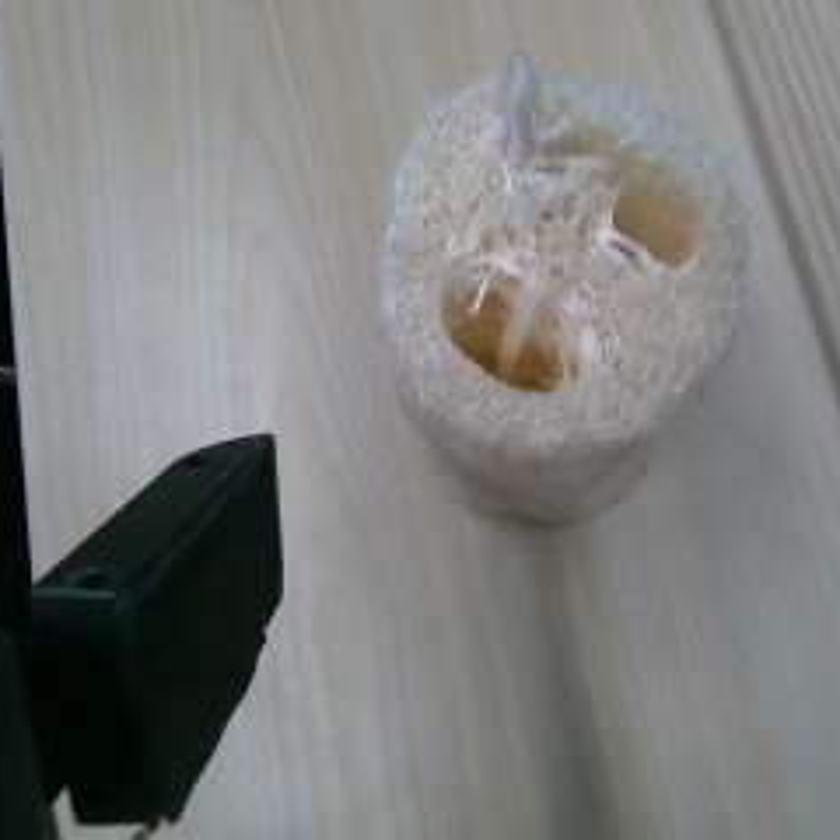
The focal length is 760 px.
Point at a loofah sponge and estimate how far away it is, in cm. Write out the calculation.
Position in the image: (561, 253)
Endpoints: (432, 437), (660, 114)
Span in the image = √((660 − 432)² + (437 − 114)²) = 395 px
Actual span ≈ 6.2 cm
Distance = focal length × actual span / span in the image = 760 × 6.2 / 395 = 11.9 cm
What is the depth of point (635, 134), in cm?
11.8
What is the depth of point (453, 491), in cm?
19.1
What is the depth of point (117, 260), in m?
0.21
